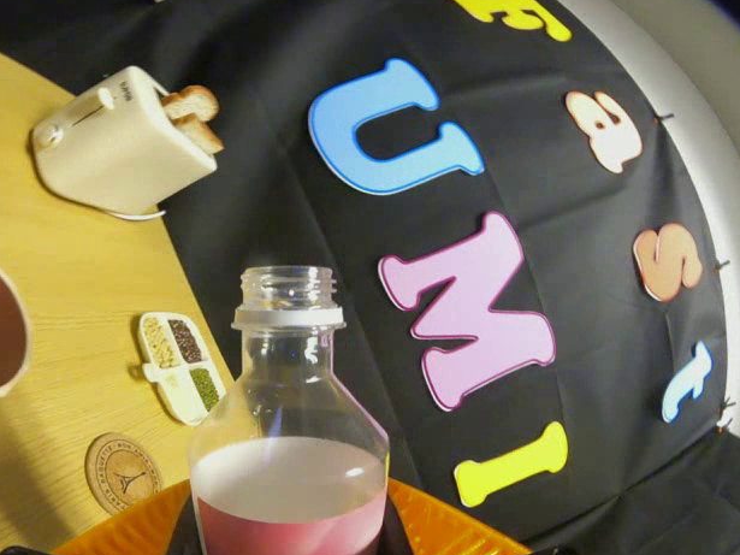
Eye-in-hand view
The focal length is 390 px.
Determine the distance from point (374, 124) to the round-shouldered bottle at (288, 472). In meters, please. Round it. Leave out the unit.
0.78
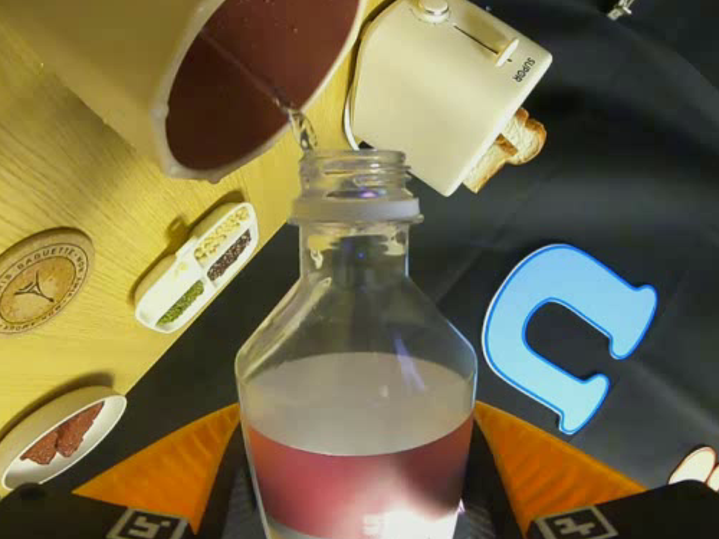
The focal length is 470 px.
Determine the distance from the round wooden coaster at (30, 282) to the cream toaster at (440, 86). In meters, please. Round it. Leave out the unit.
0.37
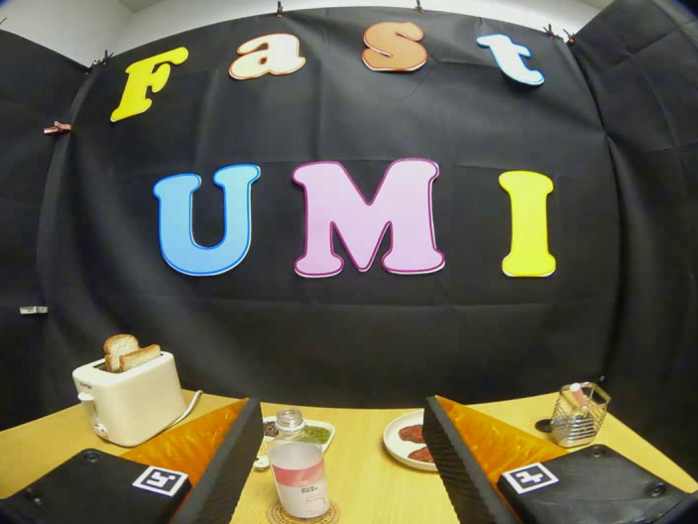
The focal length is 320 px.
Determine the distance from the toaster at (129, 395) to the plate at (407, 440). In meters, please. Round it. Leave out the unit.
0.47
